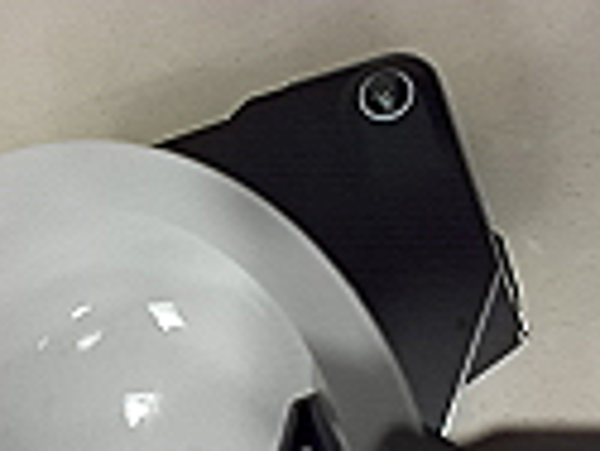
By my estimate, the white bowl at (79, 323) is 18.9 cm from the camera.
The Euclidean distance from the white bowl at (79, 323) to the point at (472, 35) measures 72.0 cm.
The z-distance from the camera to the point at (208, 50) is 83.3 cm.
Given the point at (276, 280) and the point at (583, 309), the farther one from the lens is the point at (583, 309).
A straight line from the point at (583, 309) to the point at (415, 362) would be 38.1 cm long.
The point at (535, 74) lies at a distance from the point at (208, 50) of about 56.5 cm.
